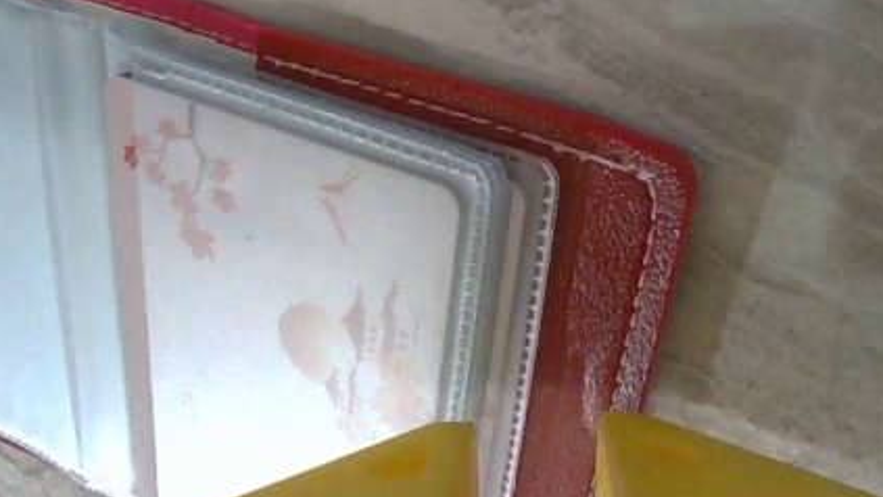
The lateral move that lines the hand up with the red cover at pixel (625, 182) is one centimetre right.
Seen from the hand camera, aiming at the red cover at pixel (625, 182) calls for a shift up.
